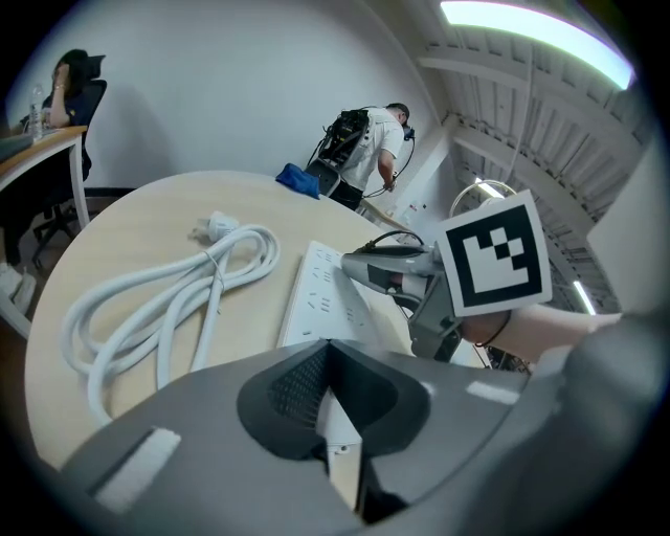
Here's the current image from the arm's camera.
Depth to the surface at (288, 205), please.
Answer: About 34.4 cm.
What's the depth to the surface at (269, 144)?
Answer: Maybe 115.1 cm.
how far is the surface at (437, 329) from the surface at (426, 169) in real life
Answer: About 283.7 cm apart.
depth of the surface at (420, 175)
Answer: It's roughly 205.5 cm from the lens.
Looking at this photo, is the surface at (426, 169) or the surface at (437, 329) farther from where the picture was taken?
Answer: It would be the surface at (426, 169).
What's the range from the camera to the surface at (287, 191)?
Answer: Roughly 42.8 cm.
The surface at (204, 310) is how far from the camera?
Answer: That's 9.6 cm.
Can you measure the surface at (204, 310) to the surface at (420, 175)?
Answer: Approximately 281.8 cm.
